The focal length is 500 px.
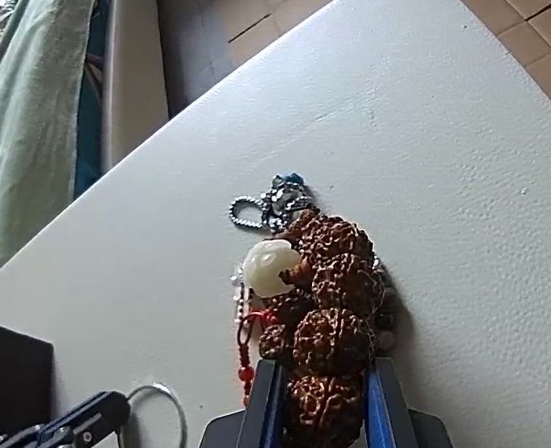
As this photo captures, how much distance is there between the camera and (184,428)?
225 millimetres

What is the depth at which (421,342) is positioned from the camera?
0.175m

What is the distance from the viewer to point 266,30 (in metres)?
1.102

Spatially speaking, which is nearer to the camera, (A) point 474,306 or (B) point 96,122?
(A) point 474,306

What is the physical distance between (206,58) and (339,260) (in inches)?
45.40

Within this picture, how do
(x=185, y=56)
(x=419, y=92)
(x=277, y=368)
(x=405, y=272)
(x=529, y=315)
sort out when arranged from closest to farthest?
(x=277, y=368), (x=529, y=315), (x=405, y=272), (x=419, y=92), (x=185, y=56)

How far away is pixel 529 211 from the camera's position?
0.549 ft

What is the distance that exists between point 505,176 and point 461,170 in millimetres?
19

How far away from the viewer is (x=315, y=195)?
0.762 feet

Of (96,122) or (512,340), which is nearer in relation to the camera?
(512,340)

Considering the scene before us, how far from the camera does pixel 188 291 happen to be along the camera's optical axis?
25.8 cm

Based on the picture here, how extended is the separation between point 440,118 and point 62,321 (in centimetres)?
27.2

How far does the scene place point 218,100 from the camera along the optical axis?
12.21 inches

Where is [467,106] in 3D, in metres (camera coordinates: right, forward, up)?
(0.083, 0.201, 0.052)

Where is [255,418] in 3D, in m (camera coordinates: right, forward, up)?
(-0.005, 0.095, -0.039)

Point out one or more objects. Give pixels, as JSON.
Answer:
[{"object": "brown bead bracelet", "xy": [323, 332]}]

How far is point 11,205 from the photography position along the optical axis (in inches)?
19.57

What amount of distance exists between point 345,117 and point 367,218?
59 mm
